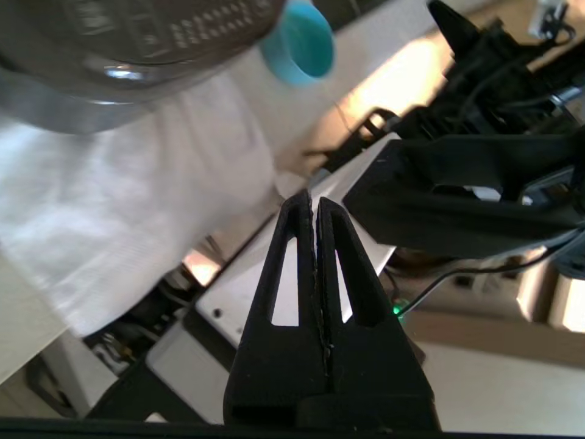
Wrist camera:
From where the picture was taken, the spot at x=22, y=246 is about 34.8cm away.
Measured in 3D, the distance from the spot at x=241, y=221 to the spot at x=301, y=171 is 15.6cm.
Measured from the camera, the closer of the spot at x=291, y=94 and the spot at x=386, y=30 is the spot at x=291, y=94.
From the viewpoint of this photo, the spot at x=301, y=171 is 67.7cm away.
